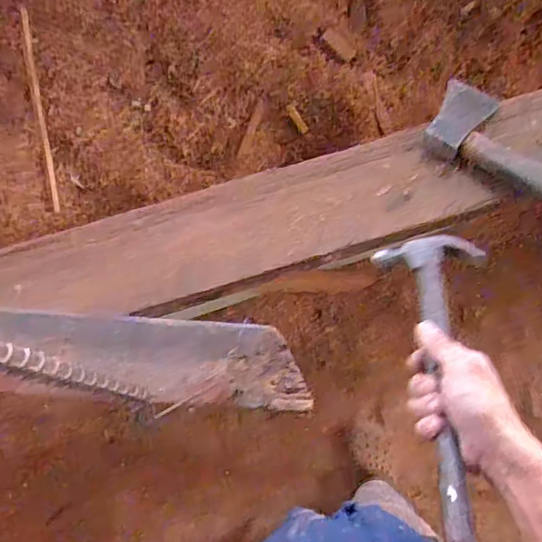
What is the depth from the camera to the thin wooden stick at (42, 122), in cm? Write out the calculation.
Opposite edges: (20, 5), (56, 213)
True span across the line of sight: about 37.8 cm
Span in the image = sqrt((56 - 20)^2 + (213 - 5)^2) = 211 px
Focal length: about 530 px
Distance = focal length * true span / span in the image = 530 * 37.8 / 211 = 94.9 cm
